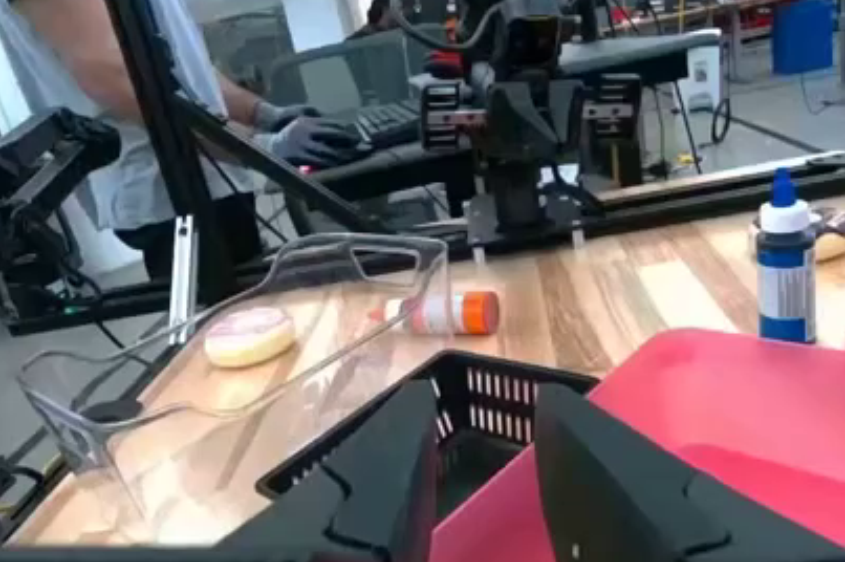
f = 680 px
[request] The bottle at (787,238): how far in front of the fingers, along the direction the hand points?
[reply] Along where the gripper points, the separation between its tips and the bottle at (787,238) is 23.9 cm.
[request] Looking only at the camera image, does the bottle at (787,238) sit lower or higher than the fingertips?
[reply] The bottle at (787,238) is higher in the camera image.
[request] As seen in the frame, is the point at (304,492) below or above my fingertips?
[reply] The point at (304,492) appears below the fingertips in the frame.
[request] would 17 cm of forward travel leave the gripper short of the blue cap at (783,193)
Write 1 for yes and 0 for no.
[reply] 1
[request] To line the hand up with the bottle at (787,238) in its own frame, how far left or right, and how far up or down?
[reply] The in-plane displacement from the gripper axis to the bottle at (787,238) amounts to 17.6 cm right and 3.9 cm down.
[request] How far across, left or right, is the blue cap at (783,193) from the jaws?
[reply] Measured left/right from the fingertips, the blue cap at (783,193) sits 17.6 cm right.
